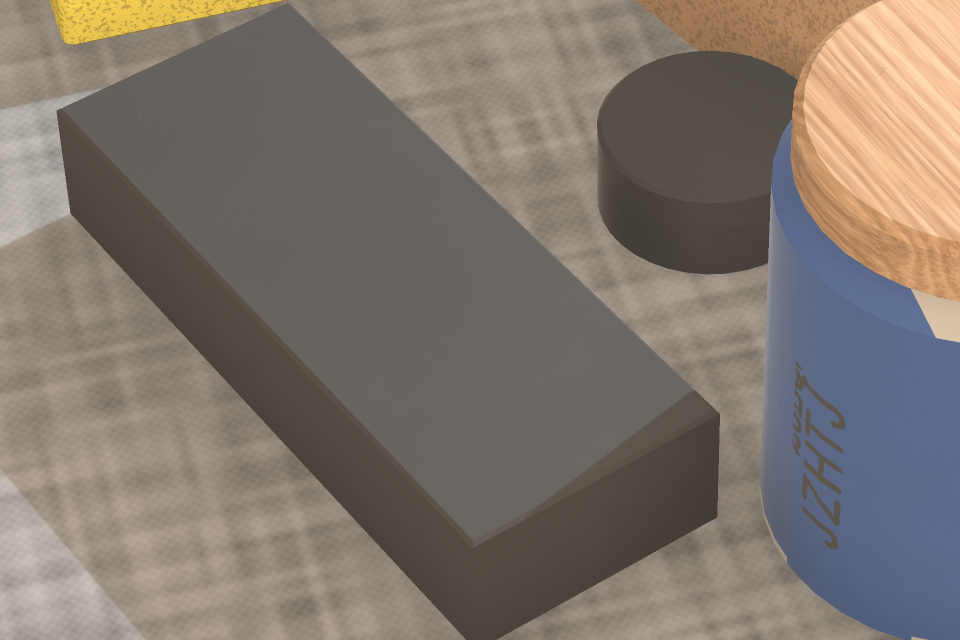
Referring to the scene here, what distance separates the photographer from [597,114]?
902 mm

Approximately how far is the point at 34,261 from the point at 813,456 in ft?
0.662

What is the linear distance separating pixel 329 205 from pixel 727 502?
10.7 cm

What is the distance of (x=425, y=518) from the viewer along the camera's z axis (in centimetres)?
78.0

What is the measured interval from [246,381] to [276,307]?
0.085 feet

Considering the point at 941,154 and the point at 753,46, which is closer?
the point at 941,154

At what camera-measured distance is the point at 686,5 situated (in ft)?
2.992

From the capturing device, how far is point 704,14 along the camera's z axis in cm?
90.7

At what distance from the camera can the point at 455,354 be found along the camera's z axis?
802mm

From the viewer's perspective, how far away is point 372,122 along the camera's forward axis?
853mm

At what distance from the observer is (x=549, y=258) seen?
0.821 meters

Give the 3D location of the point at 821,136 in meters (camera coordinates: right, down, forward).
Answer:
(0.064, -0.034, 0.729)

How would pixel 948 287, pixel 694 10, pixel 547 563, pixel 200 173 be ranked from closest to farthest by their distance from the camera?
pixel 948 287, pixel 547 563, pixel 200 173, pixel 694 10

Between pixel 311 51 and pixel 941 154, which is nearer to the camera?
pixel 941 154

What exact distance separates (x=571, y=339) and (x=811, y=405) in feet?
0.223

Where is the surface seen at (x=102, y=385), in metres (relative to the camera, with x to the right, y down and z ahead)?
(-0.082, 0.014, 0.844)

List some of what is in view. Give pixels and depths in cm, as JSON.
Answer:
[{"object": "block", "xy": [391, 322], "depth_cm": 80.9}]

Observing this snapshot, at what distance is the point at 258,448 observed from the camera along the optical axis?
83.0 centimetres
